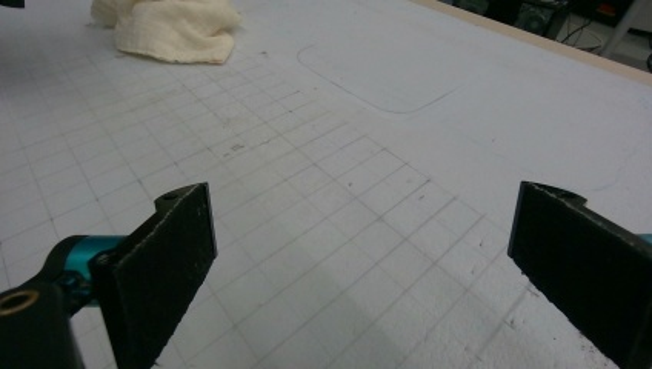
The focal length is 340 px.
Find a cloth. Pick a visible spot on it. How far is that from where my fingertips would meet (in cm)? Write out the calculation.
Where the fingertips would meet: at (352, 203), depth ≈ 11.2 cm
Cloth: at (172, 28), depth ≈ 31.2 cm
Ahead = object depth - fingertip depth = 31.2 - 11.2 = 20.0 cm
Right of the fingertips ≈ -15.2 cm
Down from the fingertips ≈ -15.3 cm
Distance = √(ahead² + right² + down²) = √(20.0² + (-15.2)² + (-15.3)²) = 29.4 cm
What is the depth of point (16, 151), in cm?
22.3
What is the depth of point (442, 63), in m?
0.327
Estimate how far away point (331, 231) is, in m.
0.184
